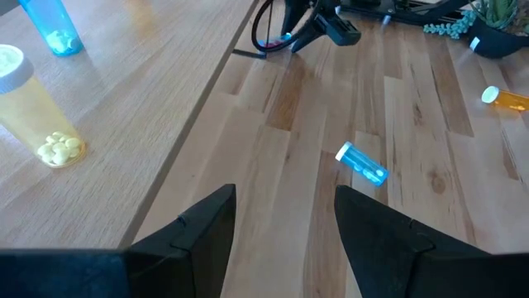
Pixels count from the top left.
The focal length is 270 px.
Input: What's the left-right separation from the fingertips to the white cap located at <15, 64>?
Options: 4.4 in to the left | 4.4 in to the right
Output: 4.4 in to the left
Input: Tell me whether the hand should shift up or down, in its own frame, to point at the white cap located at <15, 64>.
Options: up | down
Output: up
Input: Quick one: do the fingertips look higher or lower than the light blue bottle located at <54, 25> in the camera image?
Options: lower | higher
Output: lower
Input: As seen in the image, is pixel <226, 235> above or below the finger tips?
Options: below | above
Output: below
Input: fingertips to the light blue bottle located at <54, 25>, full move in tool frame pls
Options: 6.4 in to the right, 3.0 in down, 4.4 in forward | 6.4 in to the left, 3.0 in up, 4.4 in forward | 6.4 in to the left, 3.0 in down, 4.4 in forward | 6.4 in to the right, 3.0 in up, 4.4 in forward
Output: 6.4 in to the left, 3.0 in up, 4.4 in forward
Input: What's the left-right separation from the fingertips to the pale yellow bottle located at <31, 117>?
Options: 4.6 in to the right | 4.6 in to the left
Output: 4.6 in to the left
